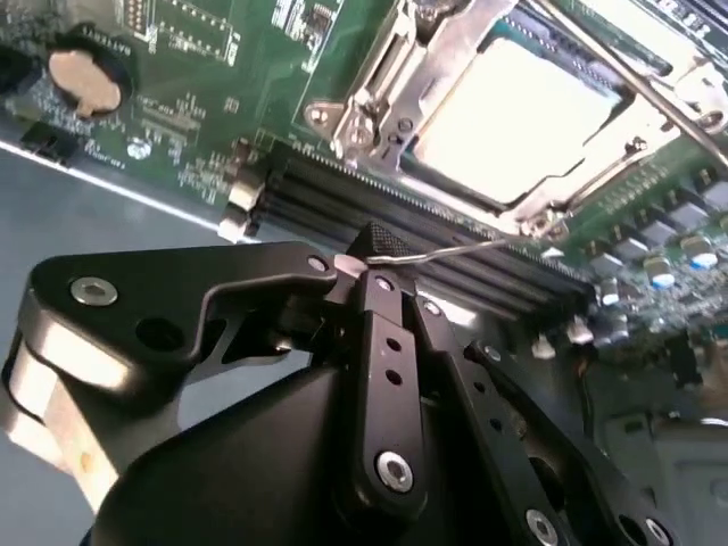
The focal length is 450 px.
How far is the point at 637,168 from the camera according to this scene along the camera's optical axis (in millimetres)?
137

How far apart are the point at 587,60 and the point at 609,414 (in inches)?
7.04

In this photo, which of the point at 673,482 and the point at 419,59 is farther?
the point at 673,482

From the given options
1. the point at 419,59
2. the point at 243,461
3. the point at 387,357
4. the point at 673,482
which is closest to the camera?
the point at 243,461

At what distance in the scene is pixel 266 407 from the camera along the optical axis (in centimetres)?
7.1

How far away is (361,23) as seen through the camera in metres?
0.113

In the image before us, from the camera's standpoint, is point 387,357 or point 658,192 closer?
point 387,357

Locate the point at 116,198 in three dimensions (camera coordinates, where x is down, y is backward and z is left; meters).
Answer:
(-0.027, -0.165, 0.091)

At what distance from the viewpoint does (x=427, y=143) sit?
131mm

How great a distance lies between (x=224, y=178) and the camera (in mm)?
165

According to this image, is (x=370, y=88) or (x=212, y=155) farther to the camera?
(x=212, y=155)

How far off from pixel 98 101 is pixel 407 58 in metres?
0.096

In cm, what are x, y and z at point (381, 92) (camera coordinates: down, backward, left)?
(-4.9, -12.2, -0.5)

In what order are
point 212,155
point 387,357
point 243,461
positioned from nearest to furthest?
point 243,461
point 387,357
point 212,155

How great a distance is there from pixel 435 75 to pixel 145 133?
10.0cm

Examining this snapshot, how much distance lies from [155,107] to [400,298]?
0.100 m

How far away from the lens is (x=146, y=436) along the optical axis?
0.209ft

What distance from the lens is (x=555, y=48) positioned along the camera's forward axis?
0.352 feet

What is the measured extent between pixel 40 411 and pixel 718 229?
195mm

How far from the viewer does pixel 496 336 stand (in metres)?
0.217

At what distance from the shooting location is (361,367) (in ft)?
0.270

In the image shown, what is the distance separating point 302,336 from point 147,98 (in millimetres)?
93

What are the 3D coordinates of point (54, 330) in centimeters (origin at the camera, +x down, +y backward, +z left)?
(0.8, -6.2, 4.3)
